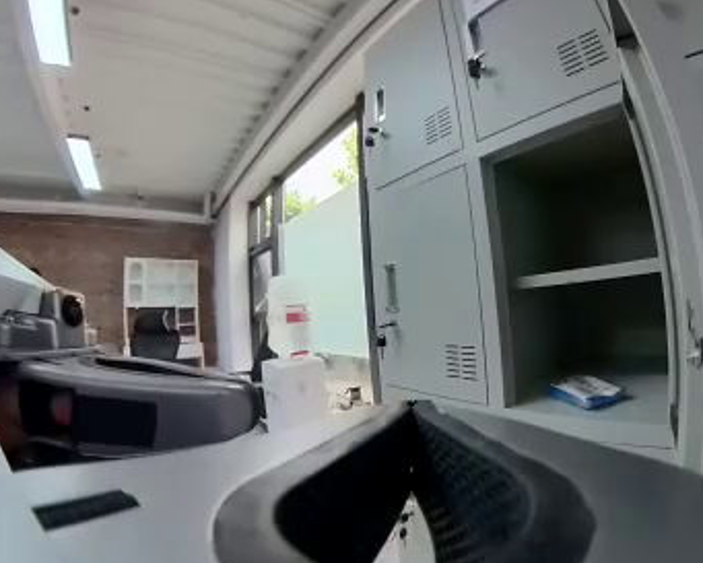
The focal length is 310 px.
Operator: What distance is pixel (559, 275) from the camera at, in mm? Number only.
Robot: 402
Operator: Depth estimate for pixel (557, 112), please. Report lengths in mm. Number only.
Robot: 342
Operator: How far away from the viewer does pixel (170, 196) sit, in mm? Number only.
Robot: 4257
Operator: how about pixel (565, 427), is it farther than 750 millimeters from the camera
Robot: No
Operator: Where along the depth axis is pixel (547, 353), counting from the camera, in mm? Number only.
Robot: 559
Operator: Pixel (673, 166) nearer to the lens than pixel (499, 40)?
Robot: Yes
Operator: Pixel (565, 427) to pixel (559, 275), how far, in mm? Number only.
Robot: 225
